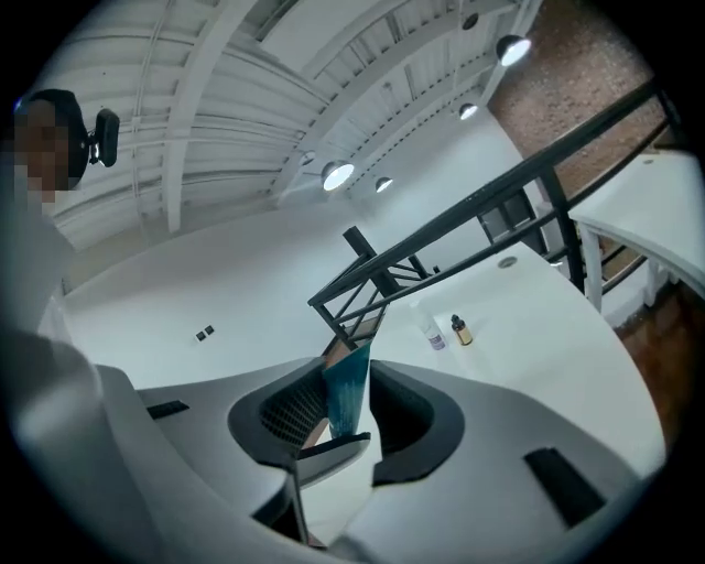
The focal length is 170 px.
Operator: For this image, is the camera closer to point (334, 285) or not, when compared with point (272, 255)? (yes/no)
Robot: Yes.
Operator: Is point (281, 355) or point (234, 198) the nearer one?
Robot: Point (281, 355).
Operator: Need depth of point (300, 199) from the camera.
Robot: 361 centimetres.
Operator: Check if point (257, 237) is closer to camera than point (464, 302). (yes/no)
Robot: No.
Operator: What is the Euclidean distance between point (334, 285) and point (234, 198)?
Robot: 273 centimetres.
